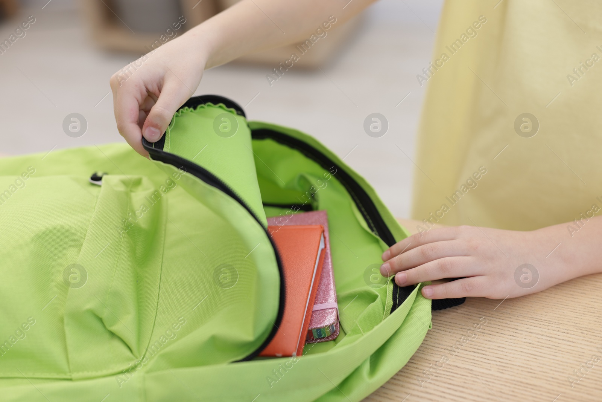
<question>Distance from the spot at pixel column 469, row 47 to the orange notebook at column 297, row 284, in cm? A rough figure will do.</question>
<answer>~36 centimeters.</answer>
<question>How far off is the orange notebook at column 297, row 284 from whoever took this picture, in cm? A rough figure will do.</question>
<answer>~56 centimeters.</answer>
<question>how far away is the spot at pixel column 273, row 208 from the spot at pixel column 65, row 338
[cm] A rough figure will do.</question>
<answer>~26 centimeters.</answer>
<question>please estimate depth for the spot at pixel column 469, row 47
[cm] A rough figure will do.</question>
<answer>~75 centimeters.</answer>
